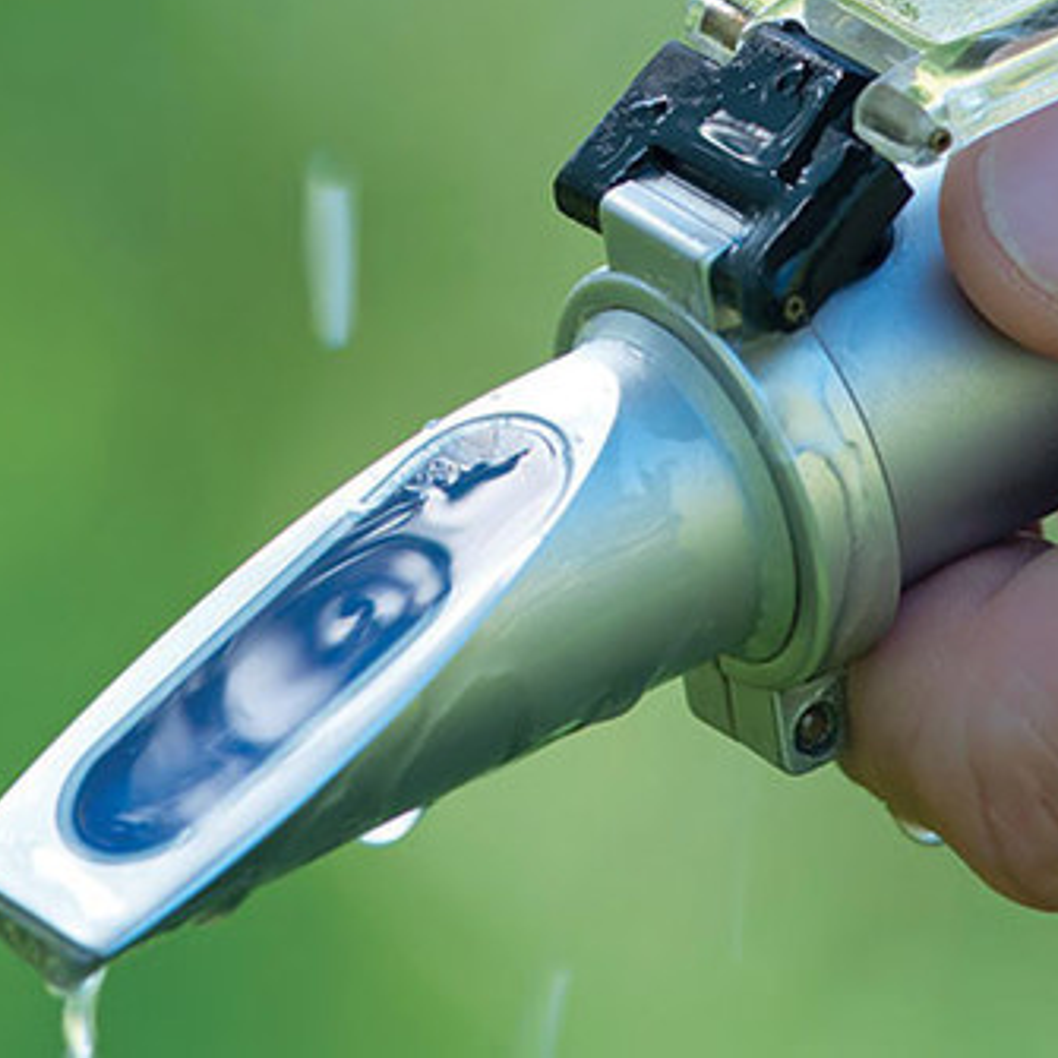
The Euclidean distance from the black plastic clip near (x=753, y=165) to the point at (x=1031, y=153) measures 1 inch.
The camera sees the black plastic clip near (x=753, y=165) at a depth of 13 inches.
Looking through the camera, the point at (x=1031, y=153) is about 14 inches away.
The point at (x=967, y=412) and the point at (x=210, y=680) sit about 2 inches from each other.
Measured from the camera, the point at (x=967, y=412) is 13 inches away.
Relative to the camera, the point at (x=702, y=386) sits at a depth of 13 inches.
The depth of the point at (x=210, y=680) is 13 inches.
